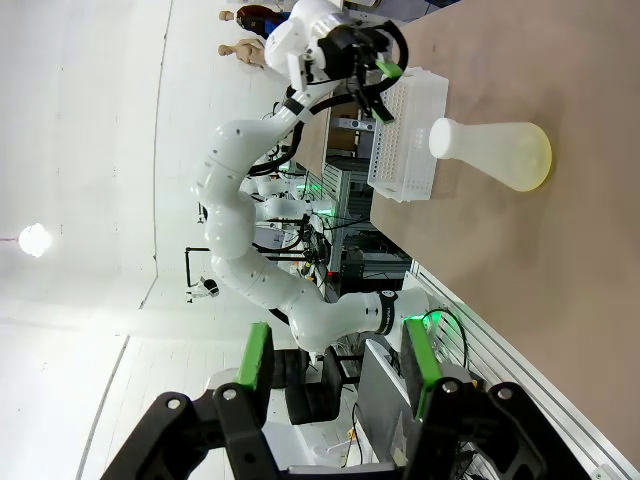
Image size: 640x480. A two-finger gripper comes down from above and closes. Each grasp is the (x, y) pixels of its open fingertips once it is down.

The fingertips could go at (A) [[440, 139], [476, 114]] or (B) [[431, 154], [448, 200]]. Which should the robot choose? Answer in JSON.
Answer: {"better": "A", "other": "misses"}

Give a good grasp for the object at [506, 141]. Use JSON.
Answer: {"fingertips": [[458, 111], [468, 167]]}

